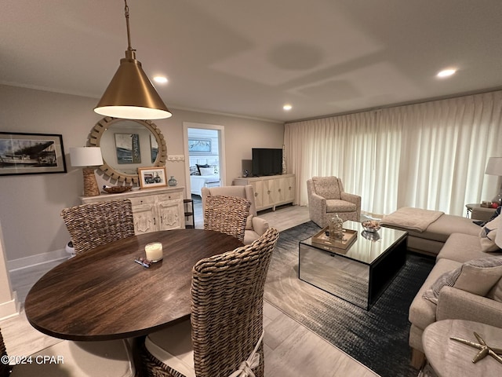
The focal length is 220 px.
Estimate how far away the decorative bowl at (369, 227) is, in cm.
269.3
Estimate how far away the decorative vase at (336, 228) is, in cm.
245.1
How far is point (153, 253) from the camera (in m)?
1.279
